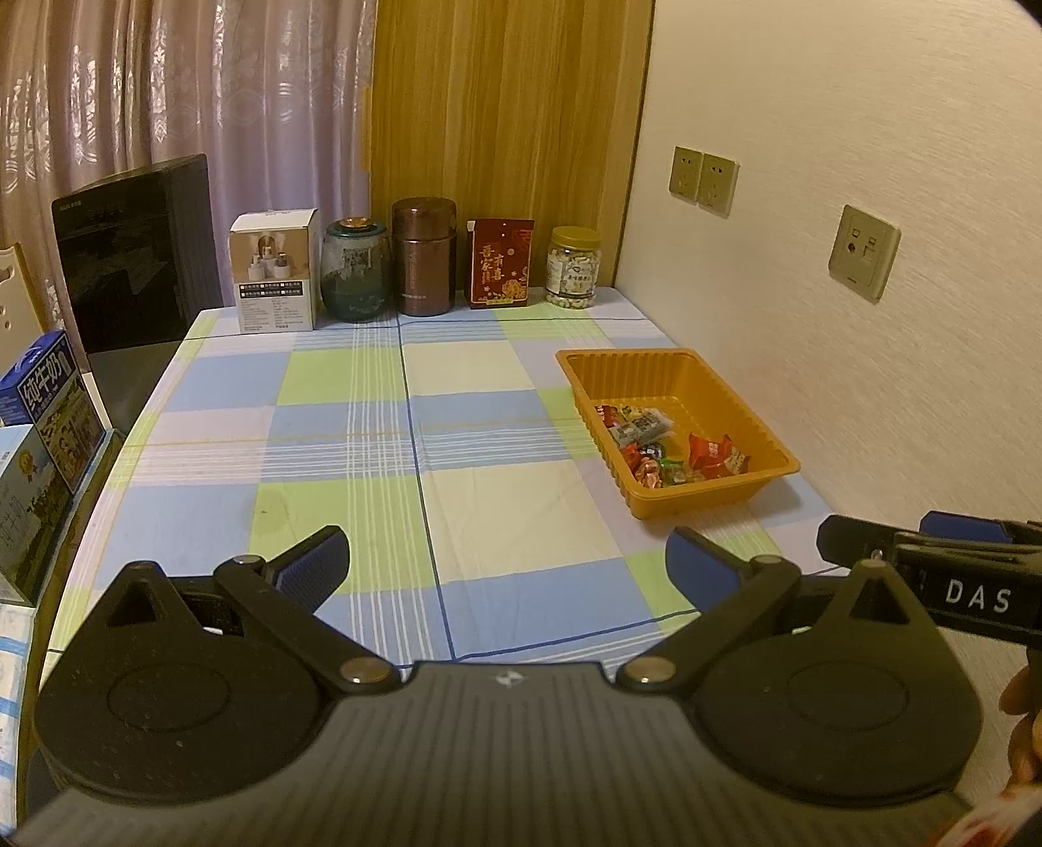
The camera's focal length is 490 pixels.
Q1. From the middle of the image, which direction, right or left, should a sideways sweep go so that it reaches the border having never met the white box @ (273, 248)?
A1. Right

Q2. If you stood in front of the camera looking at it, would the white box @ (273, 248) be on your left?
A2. No

